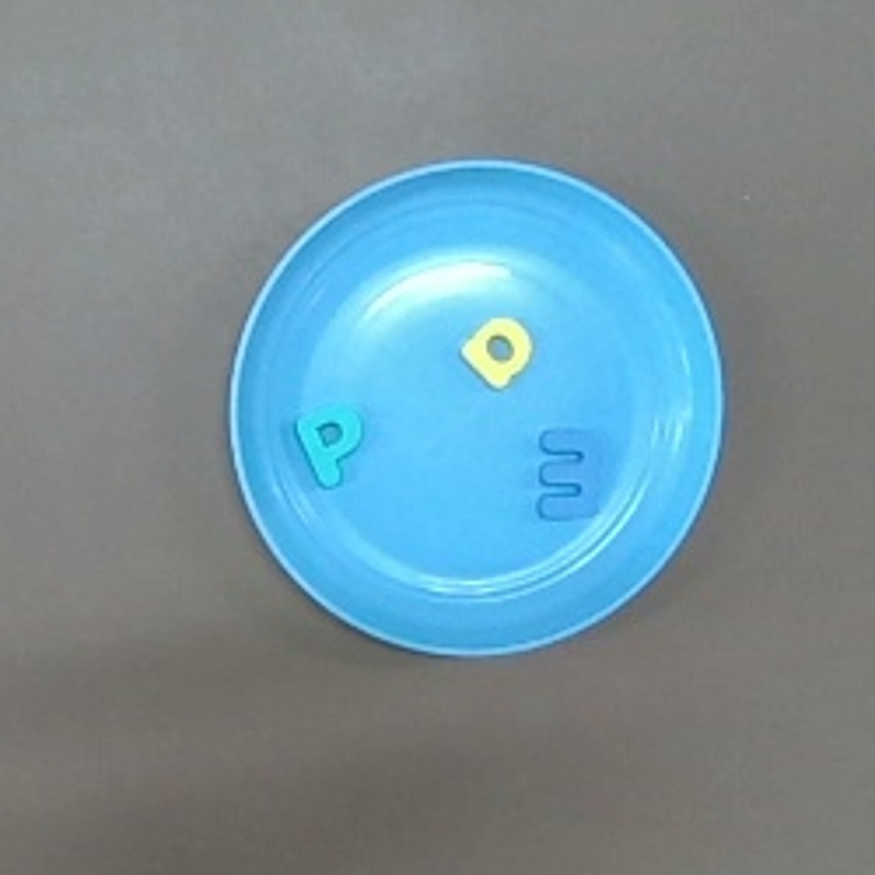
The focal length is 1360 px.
Question: how wide would u say the blue plate at (477, 383) is
1: 331mm
2: 196mm
Answer: 2: 196mm

Question: How much distance separates the camera from the blue plate at (477, 383)?
1: 559mm
2: 280mm
3: 1116mm
4: 140mm
Answer: 1: 559mm

